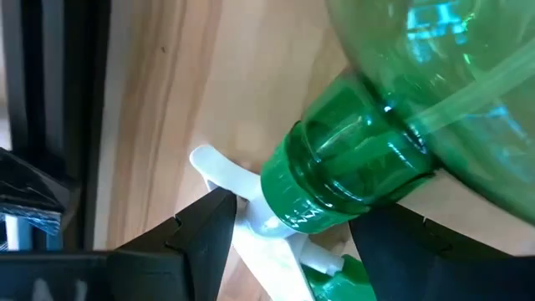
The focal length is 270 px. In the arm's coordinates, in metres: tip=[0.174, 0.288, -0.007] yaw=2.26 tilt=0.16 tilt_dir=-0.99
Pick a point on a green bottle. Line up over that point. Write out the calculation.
Green bottle: at (390, 138)
Spot straight below the gripper: (294, 199)
Error right in the image ≈ 0.024 m
Error up in the image ≈ 0.036 m
Image right, in the arm's axes = (cos(yaw), sin(yaw)) = (cos(2.26), sin(2.26)) = (-0.636, 0.772)
Image up, in the arm's axes = (-sin(yaw), cos(yaw)) = (-0.772, -0.636)
Move = error right * image right + error up * image up = 0.024 * (-0.636, 0.772) + 0.036 * (-0.772, -0.636) = (-0.043, -0.004) m
Goal = tip + move = (0.174, 0.288) + (-0.043, -0.004) = (0.131, 0.284) m
Length of the move = sqrt((-0.043)^2 + (-0.004)^2) = 0.043 m
Lined up before moving (within 0.02 m)? 0.043 >= 0.02, so no
